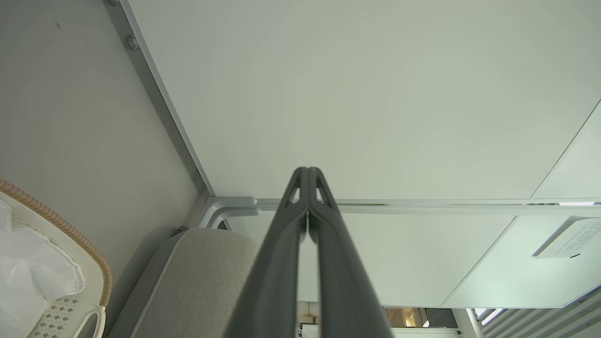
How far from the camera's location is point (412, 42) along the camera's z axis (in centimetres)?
48.1

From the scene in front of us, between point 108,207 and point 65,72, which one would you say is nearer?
point 65,72

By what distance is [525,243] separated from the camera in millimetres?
893

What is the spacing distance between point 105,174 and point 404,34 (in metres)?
0.729

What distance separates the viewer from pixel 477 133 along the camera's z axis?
60.7 centimetres

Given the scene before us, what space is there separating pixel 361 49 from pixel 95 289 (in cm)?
67.2

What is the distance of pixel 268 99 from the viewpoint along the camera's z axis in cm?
60.3

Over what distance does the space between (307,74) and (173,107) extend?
15.28 inches

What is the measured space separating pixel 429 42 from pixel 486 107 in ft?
0.777

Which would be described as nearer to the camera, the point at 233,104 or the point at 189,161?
the point at 233,104

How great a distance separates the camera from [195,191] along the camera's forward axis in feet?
2.876

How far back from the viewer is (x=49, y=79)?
1.296ft

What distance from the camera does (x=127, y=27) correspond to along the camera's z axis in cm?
56.5

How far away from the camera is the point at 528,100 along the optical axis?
534mm

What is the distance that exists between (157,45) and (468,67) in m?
0.718

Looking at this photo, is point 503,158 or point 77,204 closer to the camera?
point 77,204

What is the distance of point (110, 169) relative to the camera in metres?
0.525

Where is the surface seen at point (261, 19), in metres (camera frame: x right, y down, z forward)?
(-0.083, -0.302, 0.482)

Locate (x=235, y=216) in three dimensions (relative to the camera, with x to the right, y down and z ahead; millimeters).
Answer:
(-270, 229, 959)

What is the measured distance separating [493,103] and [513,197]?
16.67 inches

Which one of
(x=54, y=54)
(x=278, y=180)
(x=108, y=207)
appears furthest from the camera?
(x=278, y=180)

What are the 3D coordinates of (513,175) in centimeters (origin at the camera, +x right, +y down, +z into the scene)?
(66.3, 4.3, 69.1)

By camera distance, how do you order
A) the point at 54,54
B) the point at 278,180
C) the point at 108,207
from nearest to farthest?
the point at 54,54
the point at 108,207
the point at 278,180
